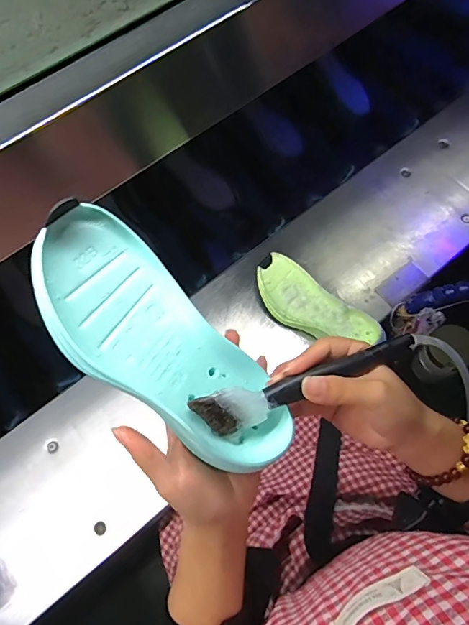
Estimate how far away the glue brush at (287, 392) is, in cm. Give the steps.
Edges: (190, 410), (414, 342)
True size parallel to the image plane ≈ 16.9 cm
Apparent size = √((414 − 190)² + (410 − 342)²) = 234 px
Focal length ≈ 420 px
Depth = focal length × true size ÷ apparent size = 420 × 16.9 ÷ 234 = 30.3 cm
